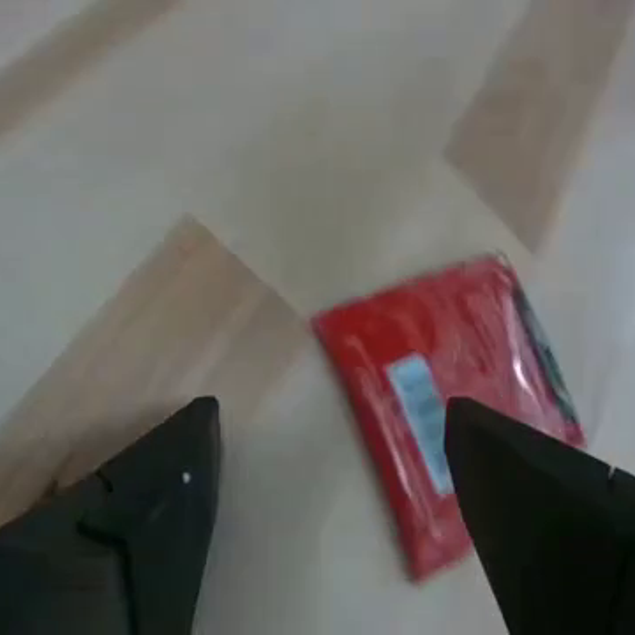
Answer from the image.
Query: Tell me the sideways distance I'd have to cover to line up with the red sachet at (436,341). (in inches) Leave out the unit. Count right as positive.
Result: 1.1
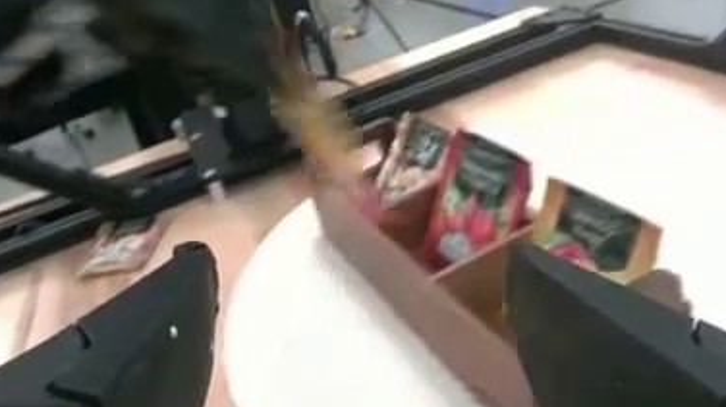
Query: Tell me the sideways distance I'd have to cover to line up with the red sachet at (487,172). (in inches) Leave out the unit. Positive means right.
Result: 3.5
